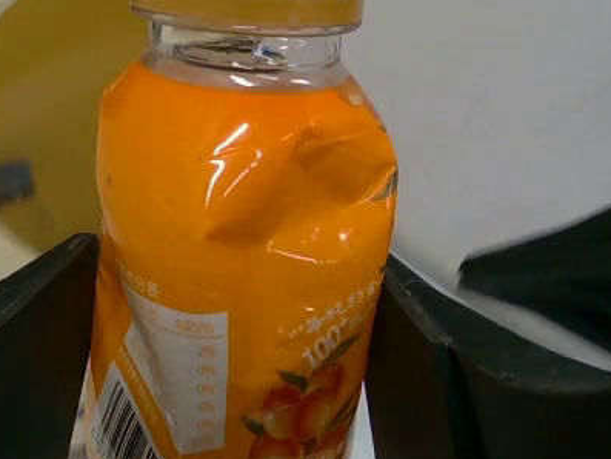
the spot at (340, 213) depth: 4 inches
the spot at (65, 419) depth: 5 inches
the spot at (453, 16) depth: 20 inches
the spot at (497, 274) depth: 9 inches
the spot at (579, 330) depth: 9 inches
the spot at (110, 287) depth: 5 inches
